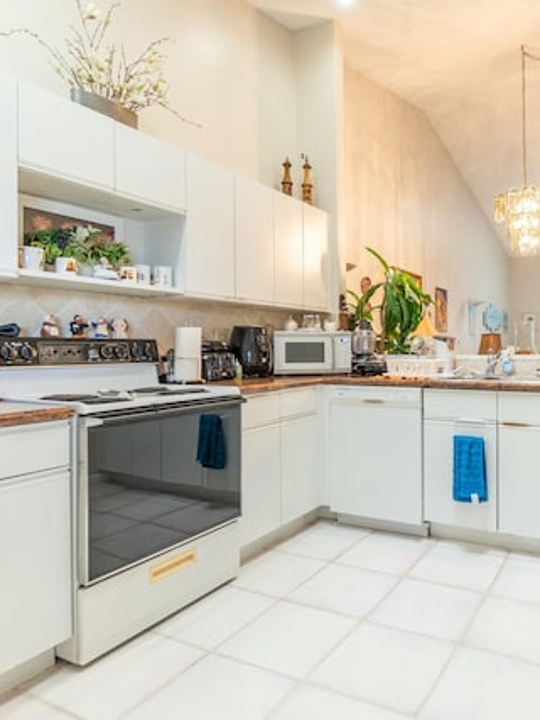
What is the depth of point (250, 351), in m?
3.225
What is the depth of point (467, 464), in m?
2.691
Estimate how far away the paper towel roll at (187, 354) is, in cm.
272.5
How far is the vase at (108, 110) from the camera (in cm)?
228.3
